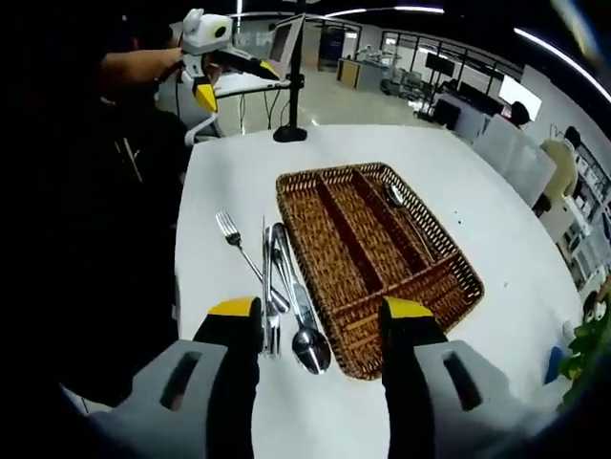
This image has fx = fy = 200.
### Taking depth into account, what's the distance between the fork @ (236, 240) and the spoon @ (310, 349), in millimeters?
about 206 millimeters

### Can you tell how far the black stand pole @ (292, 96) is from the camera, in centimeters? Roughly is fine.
about 71 centimeters

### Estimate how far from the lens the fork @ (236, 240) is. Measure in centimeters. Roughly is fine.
about 32 centimeters

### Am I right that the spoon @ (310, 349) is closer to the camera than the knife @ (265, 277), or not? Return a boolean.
true

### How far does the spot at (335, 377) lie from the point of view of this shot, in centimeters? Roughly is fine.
about 19 centimeters

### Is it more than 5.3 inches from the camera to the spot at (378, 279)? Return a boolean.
true

